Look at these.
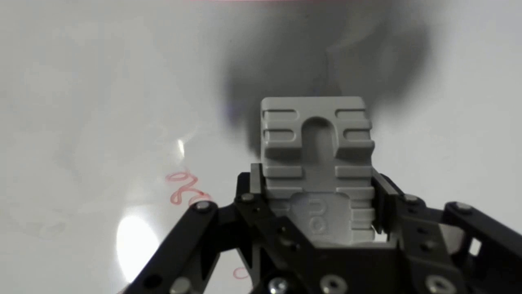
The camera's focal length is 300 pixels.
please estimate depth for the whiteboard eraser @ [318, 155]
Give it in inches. approx. 5.7 inches
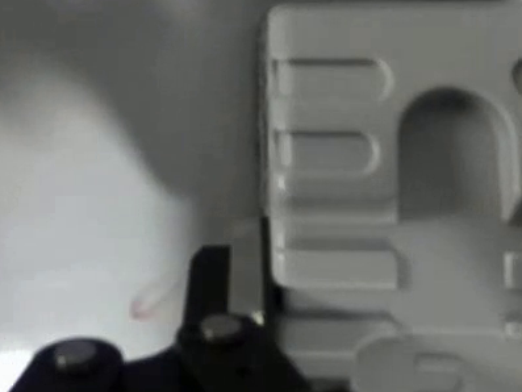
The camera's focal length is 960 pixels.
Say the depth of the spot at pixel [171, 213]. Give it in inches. approx. 7.4 inches
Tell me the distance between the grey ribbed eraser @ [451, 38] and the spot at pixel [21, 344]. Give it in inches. approx. 4.0 inches
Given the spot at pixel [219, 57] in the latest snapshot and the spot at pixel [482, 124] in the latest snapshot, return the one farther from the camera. the spot at pixel [219, 57] in the latest snapshot
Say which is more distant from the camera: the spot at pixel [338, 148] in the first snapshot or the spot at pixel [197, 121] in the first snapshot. the spot at pixel [197, 121] in the first snapshot
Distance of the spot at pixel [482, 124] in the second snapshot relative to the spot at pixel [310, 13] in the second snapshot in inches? approx. 1.3 inches
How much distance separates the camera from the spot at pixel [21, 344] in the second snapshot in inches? approx. 7.5 inches
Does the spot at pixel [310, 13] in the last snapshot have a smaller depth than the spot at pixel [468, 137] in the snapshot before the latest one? yes
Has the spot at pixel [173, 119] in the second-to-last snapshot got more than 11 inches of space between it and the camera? no
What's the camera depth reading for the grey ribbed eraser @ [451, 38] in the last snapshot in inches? approx. 5.9 inches
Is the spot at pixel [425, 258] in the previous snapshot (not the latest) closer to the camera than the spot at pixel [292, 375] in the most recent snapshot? yes
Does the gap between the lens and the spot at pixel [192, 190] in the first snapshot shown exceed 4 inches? yes
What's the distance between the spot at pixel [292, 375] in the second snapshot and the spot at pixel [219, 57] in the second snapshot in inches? approx. 3.2 inches
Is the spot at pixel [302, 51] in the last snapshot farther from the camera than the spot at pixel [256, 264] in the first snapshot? yes
